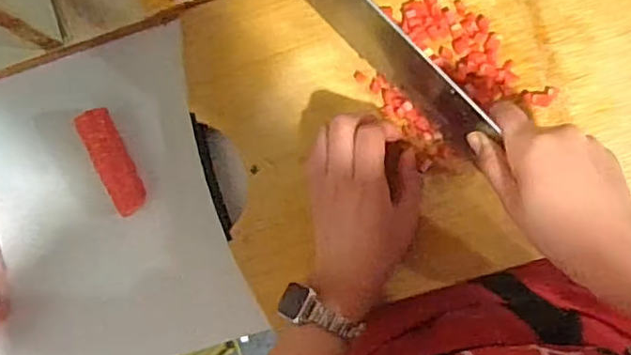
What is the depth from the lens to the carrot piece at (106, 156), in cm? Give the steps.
Edges: (86, 111), (135, 212)
True size parallel to the image plane: about 9.5 cm
Size in pixels = sqrt((135 - 86)^2 + (212 - 111)^2) = 112 px
Focal length: about 600 px
Depth = focal length * true size / size in pixels = 600 * 9.5 / 112 = 50.9 cm
